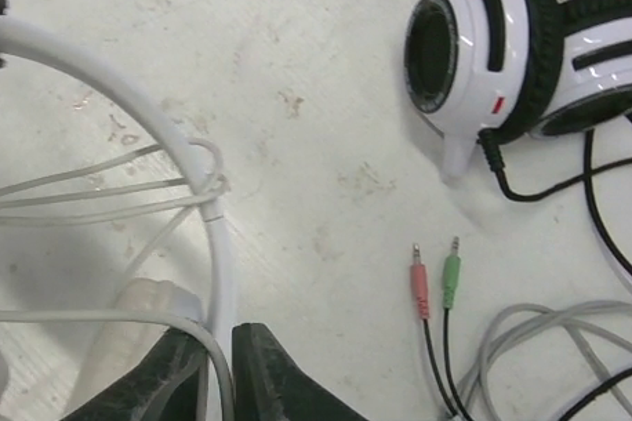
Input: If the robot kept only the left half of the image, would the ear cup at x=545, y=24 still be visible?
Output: No.
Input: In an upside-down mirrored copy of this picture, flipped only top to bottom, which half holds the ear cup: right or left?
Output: Right.
